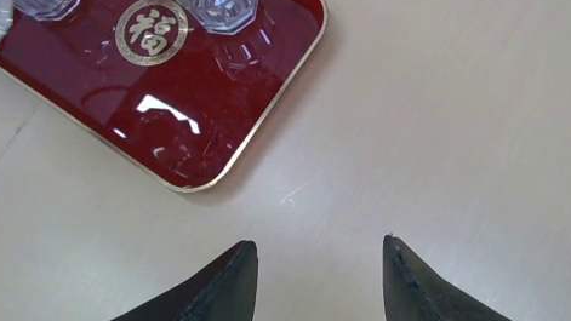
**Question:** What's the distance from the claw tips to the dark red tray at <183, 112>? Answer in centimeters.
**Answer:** 22.4cm.

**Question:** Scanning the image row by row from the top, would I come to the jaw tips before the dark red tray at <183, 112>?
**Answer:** No.

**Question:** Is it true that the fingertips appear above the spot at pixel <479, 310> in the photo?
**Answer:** Yes.

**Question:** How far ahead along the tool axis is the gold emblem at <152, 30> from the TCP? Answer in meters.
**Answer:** 0.233m.

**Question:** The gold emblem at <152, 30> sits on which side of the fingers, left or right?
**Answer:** Left.

